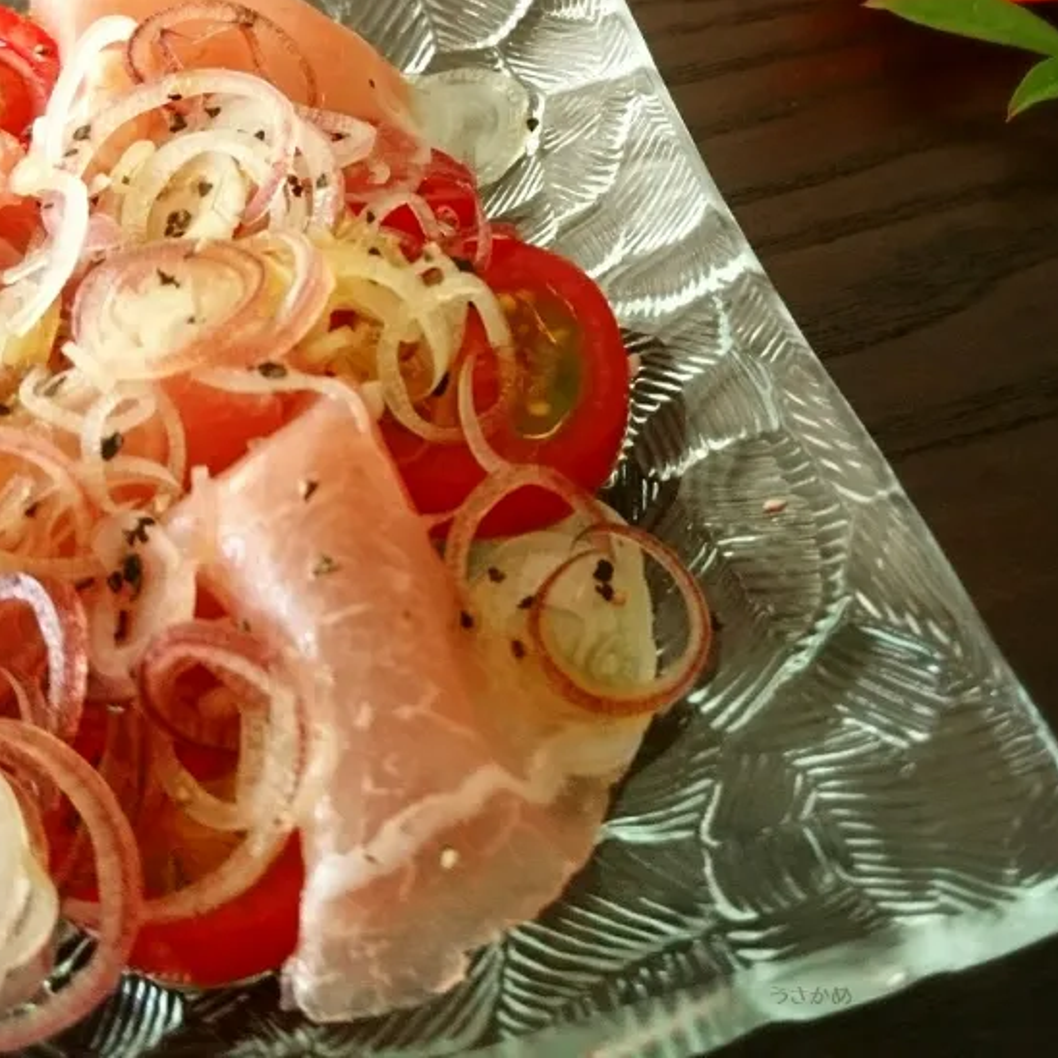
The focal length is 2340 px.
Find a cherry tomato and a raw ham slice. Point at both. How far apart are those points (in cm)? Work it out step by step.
Cherry tomato: at (545, 396), depth ≈ 27.0 cm
Raw ham slice: at (394, 723), depth ≈ 23.3 cm
Gap in the image plane ≈ 3.6 cm
Depth gap = 27.0 - 23.3 = 3.7 cm
Total distance = sqrt(gap in the image plane^2 + depth gap^2) = sqrt(3.6^2 + 3.7^2) = 5.2 cm
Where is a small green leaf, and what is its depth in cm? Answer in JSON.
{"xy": [977, 18], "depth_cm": 32.1}
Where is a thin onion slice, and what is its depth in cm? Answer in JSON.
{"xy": [253, 773], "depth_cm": 23.3}
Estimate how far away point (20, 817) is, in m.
0.225
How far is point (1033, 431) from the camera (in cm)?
28.8
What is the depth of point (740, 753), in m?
0.248
